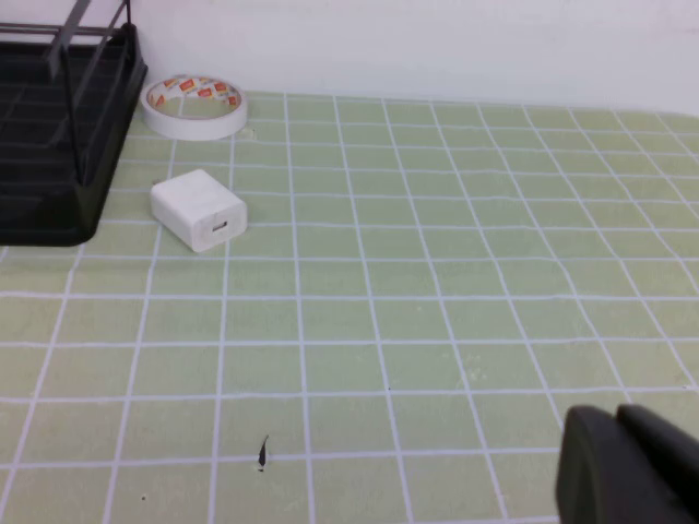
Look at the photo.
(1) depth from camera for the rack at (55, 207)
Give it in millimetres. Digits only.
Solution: 441
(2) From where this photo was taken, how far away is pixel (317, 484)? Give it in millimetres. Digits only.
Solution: 341
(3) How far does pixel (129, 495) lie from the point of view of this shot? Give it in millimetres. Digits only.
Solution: 325
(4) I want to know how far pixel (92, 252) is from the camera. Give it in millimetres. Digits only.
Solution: 450
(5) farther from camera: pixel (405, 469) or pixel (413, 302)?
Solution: pixel (413, 302)
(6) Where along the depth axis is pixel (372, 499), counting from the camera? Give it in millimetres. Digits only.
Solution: 339
